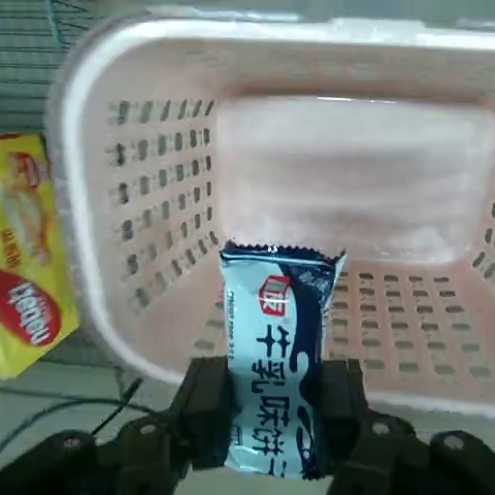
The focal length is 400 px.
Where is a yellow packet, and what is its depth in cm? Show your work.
Position in the image: (15, 259)
Opposite edges: (25, 134), (25, 369)
Apparent span = 369 - 134 = 235 px
Physical span: about 20.8 cm
Depth = focal length * physical span / apparent span = 400 * 20.8 / 235 = 35.4 cm
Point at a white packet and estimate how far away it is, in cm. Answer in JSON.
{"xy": [272, 356], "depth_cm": 11.8}
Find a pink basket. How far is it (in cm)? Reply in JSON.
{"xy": [456, 259], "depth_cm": 36.0}
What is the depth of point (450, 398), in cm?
22.9
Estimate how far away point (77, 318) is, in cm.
41.2
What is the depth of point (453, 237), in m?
0.358
